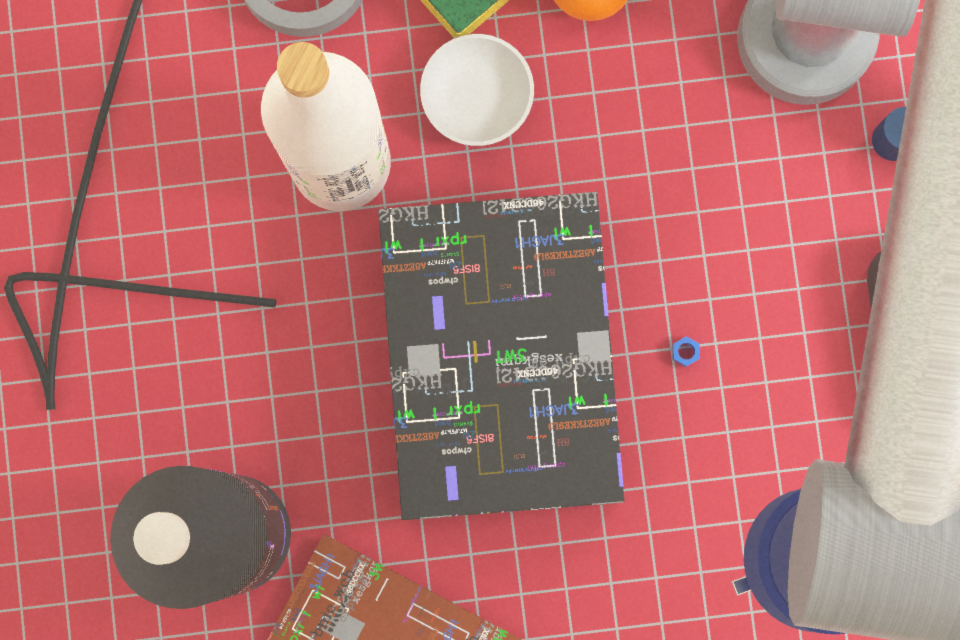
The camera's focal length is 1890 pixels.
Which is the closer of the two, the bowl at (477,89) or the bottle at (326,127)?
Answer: The bottle.
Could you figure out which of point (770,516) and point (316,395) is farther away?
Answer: Point (316,395).
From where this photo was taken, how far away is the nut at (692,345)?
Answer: 1.40 m.
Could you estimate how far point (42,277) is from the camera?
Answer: 1.41 m.
